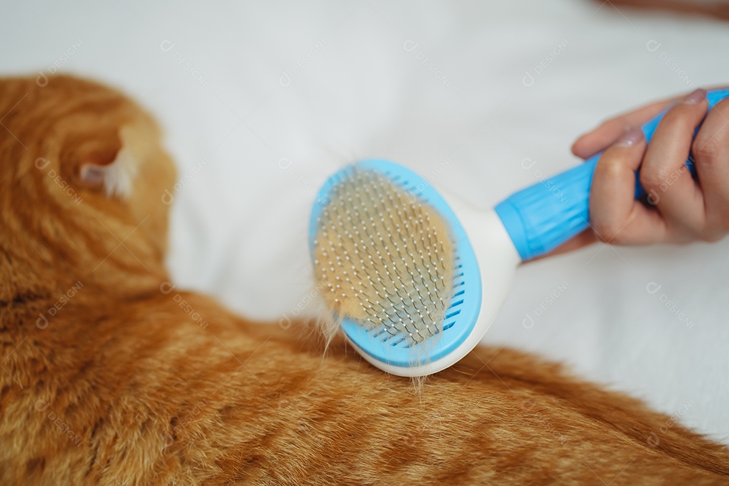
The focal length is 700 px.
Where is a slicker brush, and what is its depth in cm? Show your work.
Position in the image: (392, 266)
Opposite edges: (352, 165), (433, 368)
Size in pixels = √((433 - 352)² + (368 - 165)²) = 219 px
Physical size ≈ 9.5 cm
Depth = focal length · physical size / size in pixels = 700 · 9.5 / 219 = 30.4 cm
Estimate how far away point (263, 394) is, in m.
0.316
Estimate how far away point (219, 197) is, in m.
0.440
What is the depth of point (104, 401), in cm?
31.4
